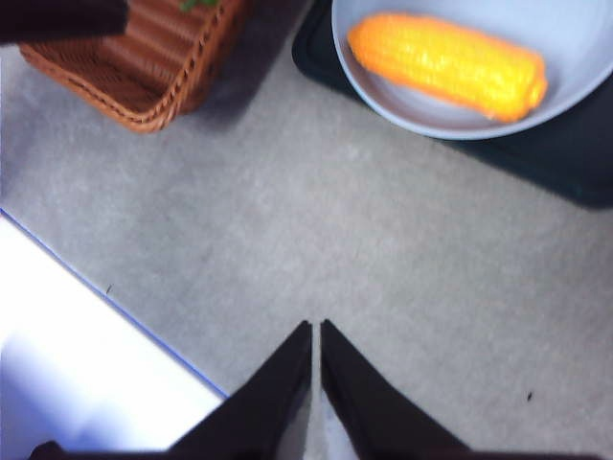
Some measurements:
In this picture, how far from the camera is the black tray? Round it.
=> 0.28 m
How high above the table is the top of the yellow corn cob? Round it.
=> 0.05 m
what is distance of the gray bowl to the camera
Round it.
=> 0.28 m
